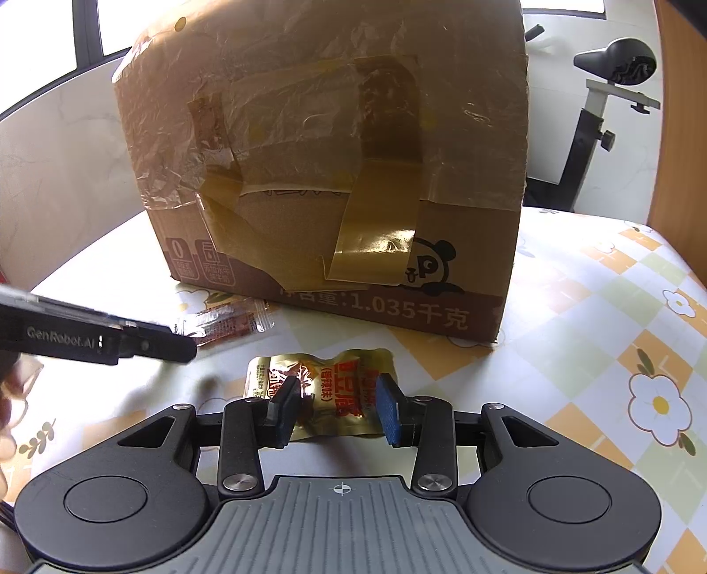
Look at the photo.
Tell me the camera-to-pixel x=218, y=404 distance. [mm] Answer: 183
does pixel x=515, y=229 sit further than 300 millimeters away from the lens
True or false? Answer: false
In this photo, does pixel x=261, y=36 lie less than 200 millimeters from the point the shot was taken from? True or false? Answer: true
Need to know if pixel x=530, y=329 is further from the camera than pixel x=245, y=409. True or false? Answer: true
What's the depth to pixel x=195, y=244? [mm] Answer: 258
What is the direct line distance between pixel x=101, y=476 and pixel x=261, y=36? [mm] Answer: 195
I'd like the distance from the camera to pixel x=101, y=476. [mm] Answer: 49
